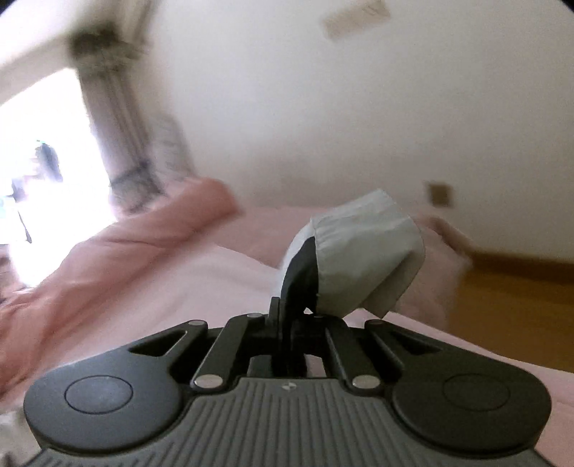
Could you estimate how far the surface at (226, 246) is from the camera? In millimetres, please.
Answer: 498 millimetres.
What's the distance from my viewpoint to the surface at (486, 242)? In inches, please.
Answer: 31.6 inches.
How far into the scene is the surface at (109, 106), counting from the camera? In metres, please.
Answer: 1.780 metres.
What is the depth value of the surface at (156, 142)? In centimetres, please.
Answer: 206.6 centimetres.
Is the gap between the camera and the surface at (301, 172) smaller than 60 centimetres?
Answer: No.
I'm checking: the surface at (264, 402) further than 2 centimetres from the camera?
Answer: Yes.
